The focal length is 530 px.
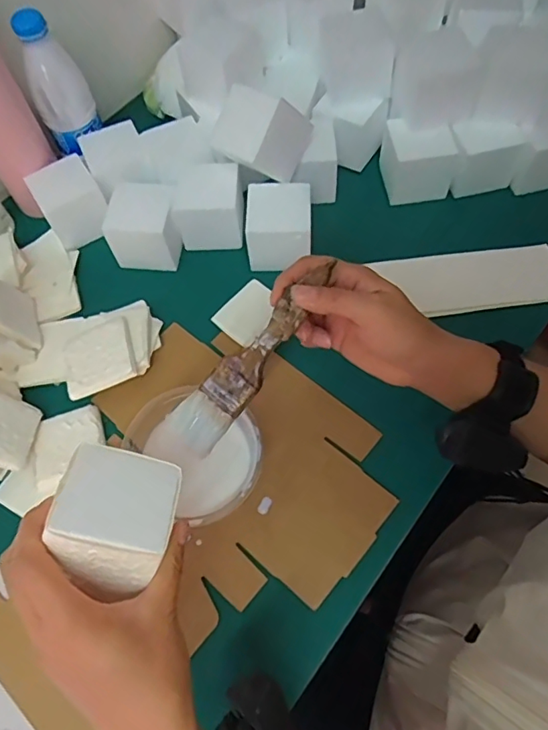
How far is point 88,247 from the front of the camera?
0.586 m

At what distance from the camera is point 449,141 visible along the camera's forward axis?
553 mm

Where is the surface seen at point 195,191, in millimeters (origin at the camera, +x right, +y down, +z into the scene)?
(-81, -180, 546)

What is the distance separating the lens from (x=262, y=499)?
0.466 m

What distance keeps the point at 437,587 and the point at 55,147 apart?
63.0 centimetres

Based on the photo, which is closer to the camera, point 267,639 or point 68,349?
point 267,639

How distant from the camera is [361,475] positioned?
1.553 ft

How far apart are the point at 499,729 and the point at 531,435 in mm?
220

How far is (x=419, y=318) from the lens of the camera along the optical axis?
0.378m

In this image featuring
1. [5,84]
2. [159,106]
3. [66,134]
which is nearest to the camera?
[5,84]

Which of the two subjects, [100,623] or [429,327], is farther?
[429,327]

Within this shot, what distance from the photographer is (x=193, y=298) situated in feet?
1.978

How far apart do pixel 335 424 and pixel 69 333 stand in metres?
0.286

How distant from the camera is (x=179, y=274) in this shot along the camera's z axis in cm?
59.4

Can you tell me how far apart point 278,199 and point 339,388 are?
8.09 inches

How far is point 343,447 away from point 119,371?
8.82 inches

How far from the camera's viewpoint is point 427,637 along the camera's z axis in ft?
1.543

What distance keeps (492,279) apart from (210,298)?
1.006ft

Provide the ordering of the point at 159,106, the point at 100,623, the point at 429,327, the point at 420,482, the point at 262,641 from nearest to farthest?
the point at 100,623 → the point at 429,327 → the point at 262,641 → the point at 420,482 → the point at 159,106

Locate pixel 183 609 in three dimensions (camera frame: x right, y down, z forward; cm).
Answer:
(-7.4, 20.0, 43.0)

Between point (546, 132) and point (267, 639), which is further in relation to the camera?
point (546, 132)

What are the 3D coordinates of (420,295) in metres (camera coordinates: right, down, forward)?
(0.151, -0.072, 0.540)

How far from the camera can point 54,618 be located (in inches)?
10.77
